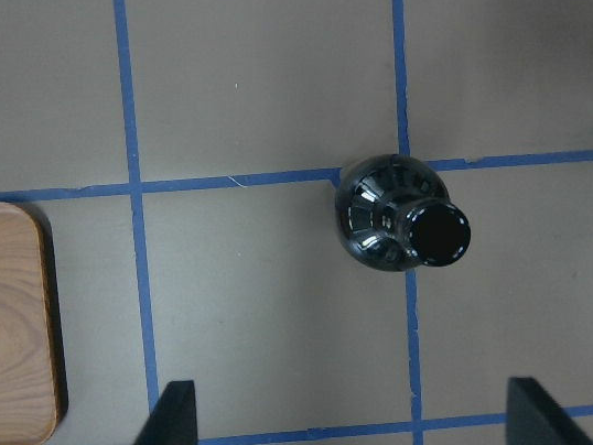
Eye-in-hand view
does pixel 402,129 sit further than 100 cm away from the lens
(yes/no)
No
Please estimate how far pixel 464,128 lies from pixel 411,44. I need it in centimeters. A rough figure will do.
Around 9 cm.
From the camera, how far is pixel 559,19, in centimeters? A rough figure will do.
Roughly 45 cm.
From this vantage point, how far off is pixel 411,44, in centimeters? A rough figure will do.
It's 45 cm away.
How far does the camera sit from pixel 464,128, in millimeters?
It's 456 mm away.
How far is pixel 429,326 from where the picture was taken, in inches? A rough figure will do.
Roughly 19 in.
